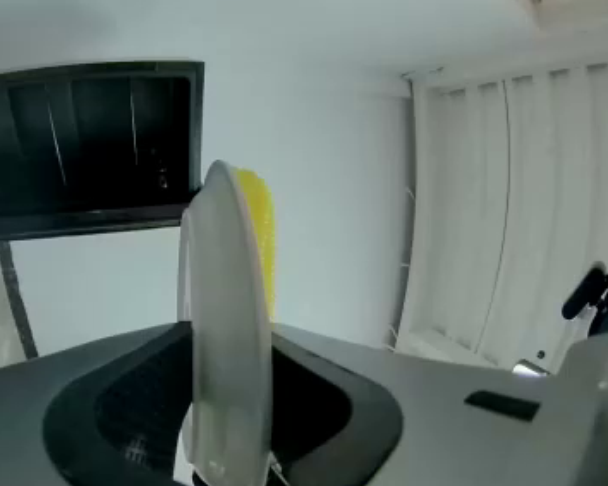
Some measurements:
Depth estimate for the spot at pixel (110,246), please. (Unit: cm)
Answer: Somewhere near 107.9 centimeters.
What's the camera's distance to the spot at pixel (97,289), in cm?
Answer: That's 110.2 centimeters.
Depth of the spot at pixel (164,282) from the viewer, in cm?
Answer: Looks like 128.8 centimeters.
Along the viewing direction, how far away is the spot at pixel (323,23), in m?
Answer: I'd say 0.966 meters.
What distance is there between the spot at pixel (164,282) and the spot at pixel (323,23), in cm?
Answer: Just about 156.2 centimeters.
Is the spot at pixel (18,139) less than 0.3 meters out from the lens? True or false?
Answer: false
